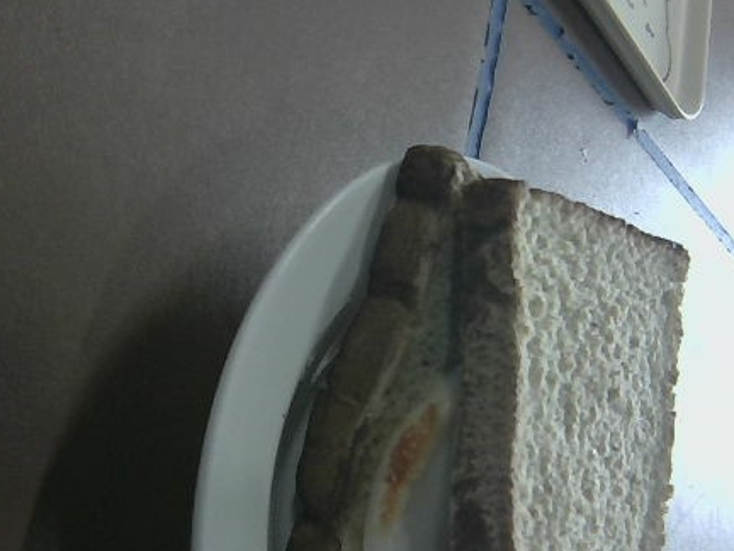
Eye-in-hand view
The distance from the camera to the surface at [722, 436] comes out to 490 mm.
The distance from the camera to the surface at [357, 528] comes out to 171 mm.
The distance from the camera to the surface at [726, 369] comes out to 503 mm.
